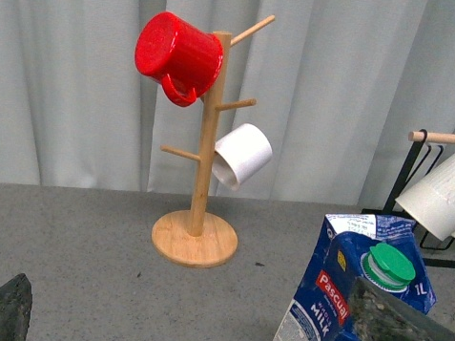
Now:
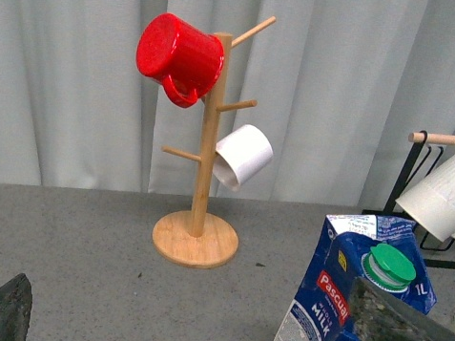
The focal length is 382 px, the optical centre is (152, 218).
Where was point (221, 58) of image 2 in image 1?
[220, 57]
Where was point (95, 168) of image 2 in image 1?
[94, 167]
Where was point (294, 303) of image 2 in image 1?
[293, 302]
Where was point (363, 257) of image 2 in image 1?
[363, 257]
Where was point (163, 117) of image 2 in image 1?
[162, 117]
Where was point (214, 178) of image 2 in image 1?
[213, 177]
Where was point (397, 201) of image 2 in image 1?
[396, 200]
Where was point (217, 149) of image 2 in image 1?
[216, 148]
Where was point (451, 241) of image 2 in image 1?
[451, 240]
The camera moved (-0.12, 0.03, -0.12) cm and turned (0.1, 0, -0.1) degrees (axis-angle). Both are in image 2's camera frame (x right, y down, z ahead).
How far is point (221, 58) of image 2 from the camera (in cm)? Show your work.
Same point in image 1: (220, 57)
Lens distortion: small
With the camera's turn undone = (220, 57) rotated by (-0.1, 0, 0.1) degrees = (220, 58)
Parallax in x = 220 - 221 = -1 px, too small to triangulate
Depth ≈ 40.5 cm
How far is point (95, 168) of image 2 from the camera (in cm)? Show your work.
Same point in image 1: (94, 167)
Lens distortion: small
With the camera's turn undone = (94, 167) rotated by (-0.1, 0, 0.1) degrees = (94, 168)
Parallax in x = 94 - 95 = -1 px, too small to triangulate
Depth ≈ 67.8 cm
